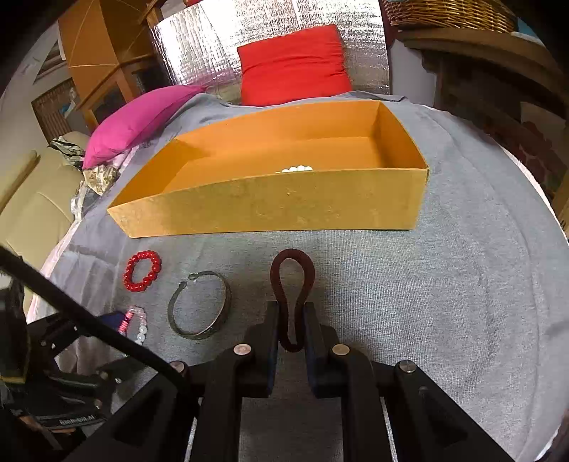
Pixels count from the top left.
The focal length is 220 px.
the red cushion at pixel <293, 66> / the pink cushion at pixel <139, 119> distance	54.2 cm
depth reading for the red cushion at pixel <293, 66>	57.0 cm
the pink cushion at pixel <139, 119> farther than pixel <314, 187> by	25.3 cm
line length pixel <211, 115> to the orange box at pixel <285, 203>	53.8 cm
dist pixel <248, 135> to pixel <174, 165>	15.2 cm
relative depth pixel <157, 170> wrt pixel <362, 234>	12.9 cm
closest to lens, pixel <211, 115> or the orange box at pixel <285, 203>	The orange box at pixel <285, 203>
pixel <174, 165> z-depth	34.8 cm
